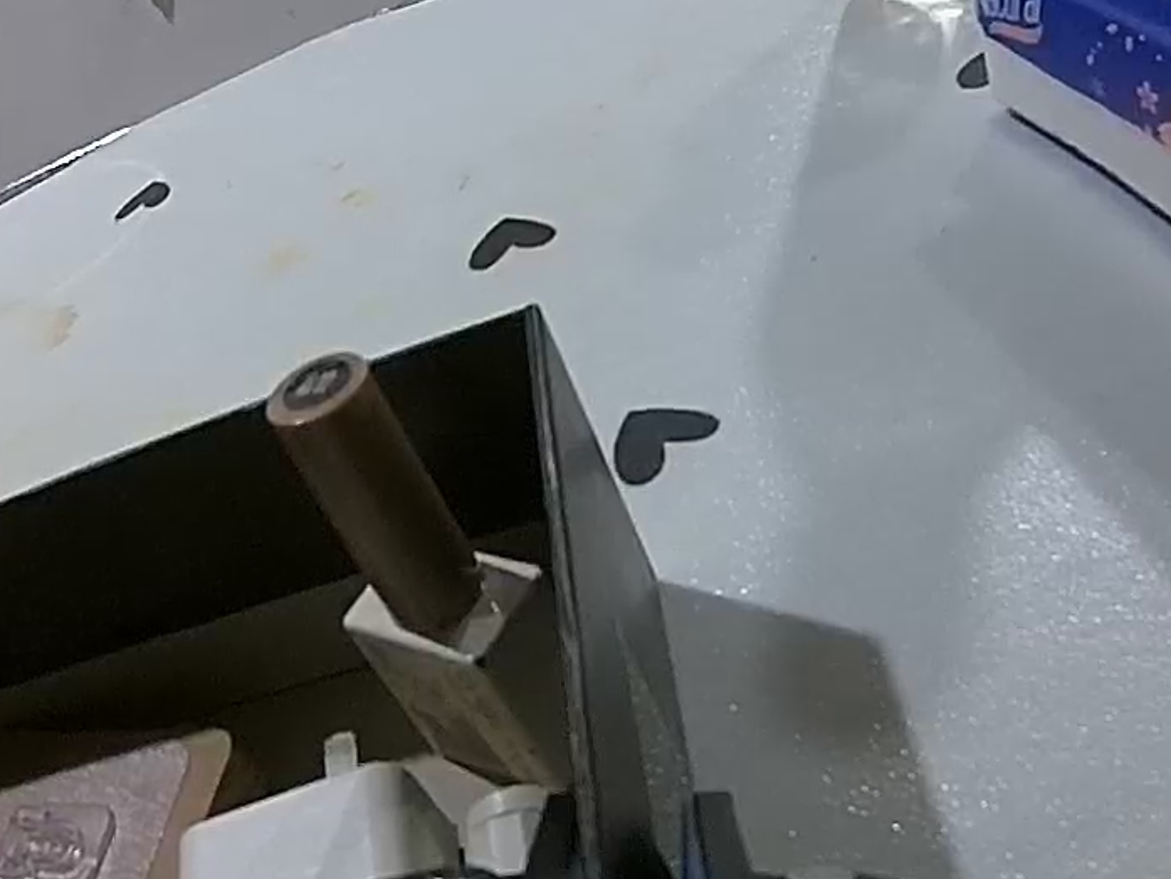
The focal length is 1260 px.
Operator: How far off is the brown cap seen at x=335, y=422 from whoever took this picture? No need to be exact.
Robot: 0.17 m
Operator: Can the hand, opened 0.03 m, get around the brown cap seen at x=335, y=422?
Robot: yes
